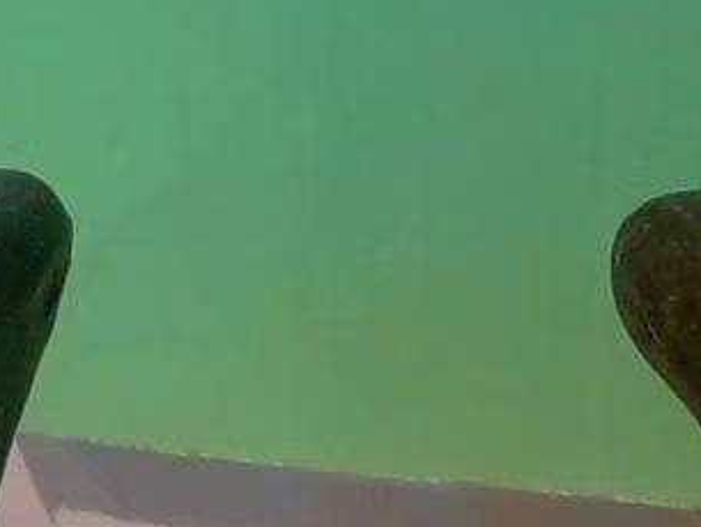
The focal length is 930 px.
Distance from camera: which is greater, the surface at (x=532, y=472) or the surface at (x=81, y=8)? the surface at (x=532, y=472)
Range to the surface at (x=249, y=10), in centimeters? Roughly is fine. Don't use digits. twenty centimetres
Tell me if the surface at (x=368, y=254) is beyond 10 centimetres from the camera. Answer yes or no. yes
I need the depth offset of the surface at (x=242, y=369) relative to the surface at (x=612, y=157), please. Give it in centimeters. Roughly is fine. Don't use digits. six centimetres
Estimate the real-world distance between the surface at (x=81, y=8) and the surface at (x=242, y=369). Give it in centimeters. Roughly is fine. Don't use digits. eleven centimetres
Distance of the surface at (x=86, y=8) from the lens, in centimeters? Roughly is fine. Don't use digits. twenty-one centimetres
